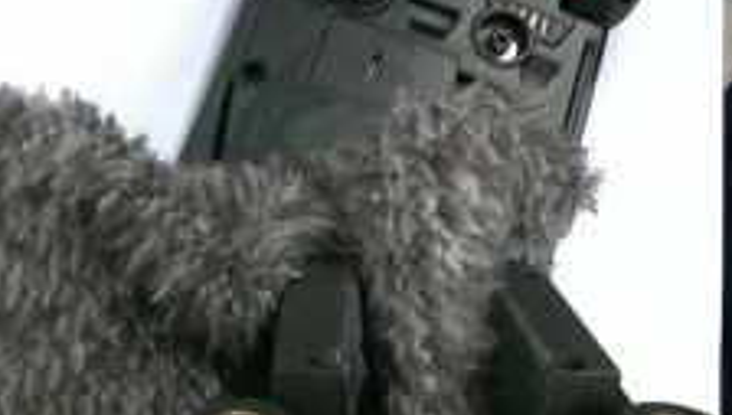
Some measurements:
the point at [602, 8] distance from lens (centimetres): 14.8
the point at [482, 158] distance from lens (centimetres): 9.7
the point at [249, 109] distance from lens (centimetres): 11.1
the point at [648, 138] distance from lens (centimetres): 17.7
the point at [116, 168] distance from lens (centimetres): 9.8
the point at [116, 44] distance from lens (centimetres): 16.1
